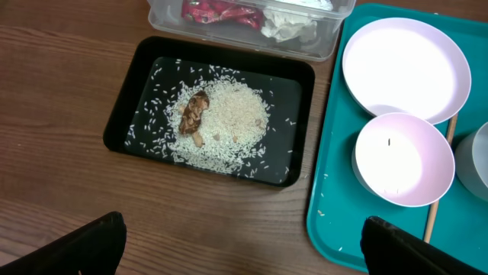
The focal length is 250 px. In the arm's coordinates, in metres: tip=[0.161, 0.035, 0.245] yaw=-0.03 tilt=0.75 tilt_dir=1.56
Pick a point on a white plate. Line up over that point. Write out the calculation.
White plate: at (406, 67)
Going straight down, the gripper lands at: (246, 217)
Offset right in the picture ≈ 0.248 m
Offset up in the picture ≈ 0.227 m
Picture right, in the arm's axes = (cos(yaw), sin(yaw)) = (cos(-0.03), sin(-0.03)) = (1.000, -0.030)
Picture up, in the arm's axes = (-sin(yaw), cos(yaw)) = (0.030, 1.000)
Move = offset right × picture right + offset up × picture up = 0.248 × (1.000, -0.030) + 0.227 × (0.030, 1.000) = (0.255, 0.220) m
Goal = tip + move = (0.161, 0.035) + (0.255, 0.220) = (0.416, 0.255) m
Length of the move = √(0.255² + 0.220²) = 0.337 m
Already lined up (within 0.02 m)? 0.337 ≥ 0.02, so no
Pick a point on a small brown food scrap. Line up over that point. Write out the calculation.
Small brown food scrap: at (199, 102)
Going straight down, the gripper lands at: (246, 217)
Offset right in the picture ≈ -0.071 m
Offset up in the picture ≈ 0.161 m
Picture right, in the arm's axes = (cos(yaw), sin(yaw)) = (cos(-0.03), sin(-0.03)) = (1.000, -0.030)
Picture up, in the arm's axes = (-sin(yaw), cos(yaw)) = (0.030, 1.000)
Move = offset right × picture right + offset up × picture up = -0.071 × (1.000, -0.030) + 0.161 × (0.030, 1.000) = (-0.066, 0.163) m
Goal = tip + move = (0.161, 0.035) + (-0.066, 0.163) = (0.095, 0.198) m
Length of the move = √((-0.066)² + 0.163²) = 0.176 m
Already lined up (within 0.02 m)? 0.176 ≥ 0.02, so no
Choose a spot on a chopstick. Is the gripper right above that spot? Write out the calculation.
Chopstick: at (432, 214)
Going straight down, the gripper lands at: (246, 217)
Offset right in the picture ≈ 0.248 m
Offset up in the picture ≈ 0.006 m
Picture right, in the arm's axes = (cos(yaw), sin(yaw)) = (cos(-0.03), sin(-0.03)) = (1.000, -0.030)
Picture up, in the arm's axes = (-sin(yaw), cos(yaw)) = (0.030, 1.000)
Move = offset right × picture right + offset up × picture up = 0.248 × (1.000, -0.030) + 0.006 × (0.030, 1.000) = (0.248, -0.001) m
Goal = tip + move = (0.161, 0.035) + (0.248, -0.001) = (0.409, 0.034) m
Length of the move = √(0.248² + (-0.001)²) = 0.248 m
Lined up (within 0.02 m)? 0.248 ≥ 0.02, so no
